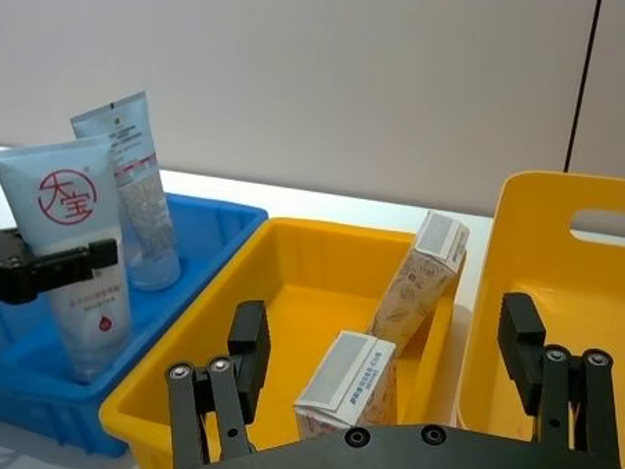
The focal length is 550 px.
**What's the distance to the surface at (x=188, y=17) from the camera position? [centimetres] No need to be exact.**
60

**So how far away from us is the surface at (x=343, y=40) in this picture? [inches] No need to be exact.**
21

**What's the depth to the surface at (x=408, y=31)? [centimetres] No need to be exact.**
51

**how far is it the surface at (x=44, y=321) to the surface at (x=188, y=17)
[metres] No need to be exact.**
0.34

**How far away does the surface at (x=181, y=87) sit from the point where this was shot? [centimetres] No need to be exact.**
65

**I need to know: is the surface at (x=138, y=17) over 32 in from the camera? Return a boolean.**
False

